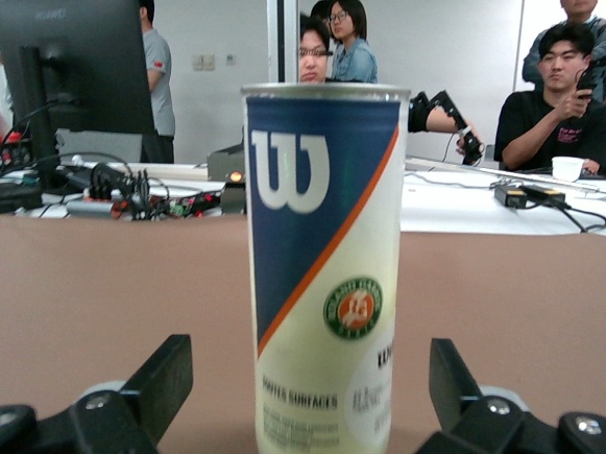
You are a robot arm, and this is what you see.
(1) distance gripper fingertips→the can near (325, 145)? Give it in centimeters.
Solution: 8.7
